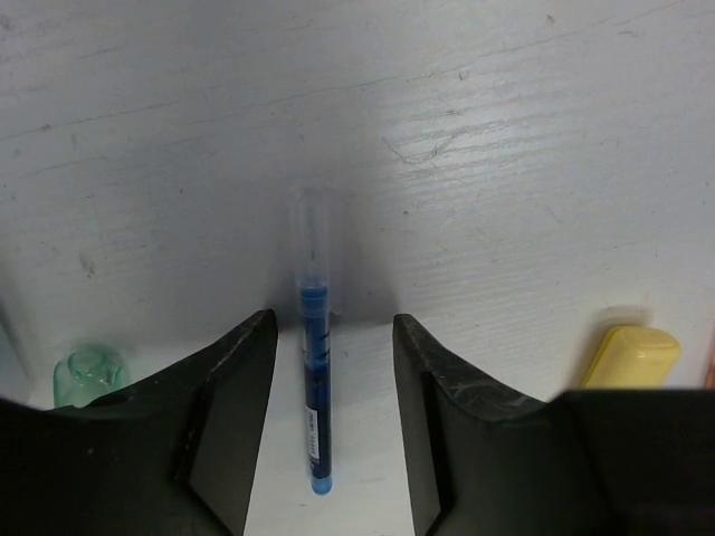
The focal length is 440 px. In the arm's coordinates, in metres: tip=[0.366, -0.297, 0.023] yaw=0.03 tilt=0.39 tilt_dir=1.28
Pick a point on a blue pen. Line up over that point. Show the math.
Blue pen: at (311, 218)
Spot straight below the gripper: (333, 321)
Gap right in the image ≈ -0.005 m
Gap up in the image ≈ 0.038 m
Image right, in the arm's axes = (cos(yaw), sin(yaw)) = (cos(0.03), sin(0.03)) = (1.000, 0.030)
Image up, in the arm's axes = (-sin(yaw), cos(yaw)) = (-0.030, 1.000)
Move = gap right × image right + gap up × image up = -0.005 × (1.000, 0.030) + 0.038 × (-0.030, 1.000) = (-0.006, 0.038) m
Goal = tip + move = (0.366, -0.297) + (-0.006, 0.038) = (0.360, -0.259) m
Distance to move = √((-0.006)² + 0.038²) = 0.038 m
Lined up already (within 0.02 m)? 0.038 ≥ 0.02, so no
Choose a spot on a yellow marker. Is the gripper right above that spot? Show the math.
Yellow marker: at (637, 356)
Spot straight below the gripper: (333, 321)
Gap right in the image ≈ 0.108 m
Gap up in the image ≈ -0.014 m
Image right, in the arm's axes = (cos(yaw), sin(yaw)) = (cos(0.03), sin(0.03)) = (1.000, 0.030)
Image up, in the arm's axes = (-sin(yaw), cos(yaw)) = (-0.030, 1.000)
Move = gap right × image right + gap up × image up = 0.108 × (1.000, 0.030) + (-0.014) × (-0.030, 1.000) = (0.108, -0.011) m
Goal = tip + move = (0.366, -0.297) + (0.108, -0.011) = (0.474, -0.308) m
Distance to move = √(0.108² + (-0.011)²) = 0.109 m
Lined up (within 0.02 m)? 0.109 ≥ 0.02, so no
